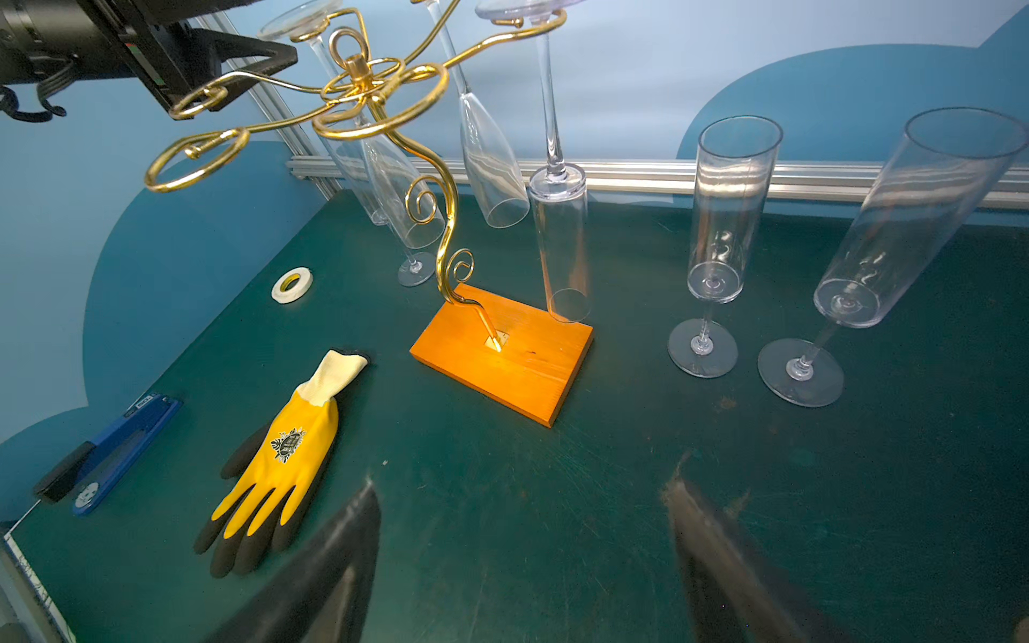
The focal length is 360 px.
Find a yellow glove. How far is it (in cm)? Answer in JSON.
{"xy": [262, 510], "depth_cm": 39.3}
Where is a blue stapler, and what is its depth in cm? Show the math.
Location: (91, 470)
Edge pixels: (96, 436), (127, 469)
Apparent span = √((127 - 96)² + (469 - 436)²) = 45 px
Physical span ≈ 6.0 cm
Depth = focal length · physical span / apparent span = 360 · 6.0 / 45 = 48.0 cm
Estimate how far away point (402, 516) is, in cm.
37.6
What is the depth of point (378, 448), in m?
0.431
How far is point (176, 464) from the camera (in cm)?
49.1
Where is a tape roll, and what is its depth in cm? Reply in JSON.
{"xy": [291, 286], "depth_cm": 68.3}
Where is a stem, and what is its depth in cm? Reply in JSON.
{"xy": [555, 159], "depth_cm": 26.9}
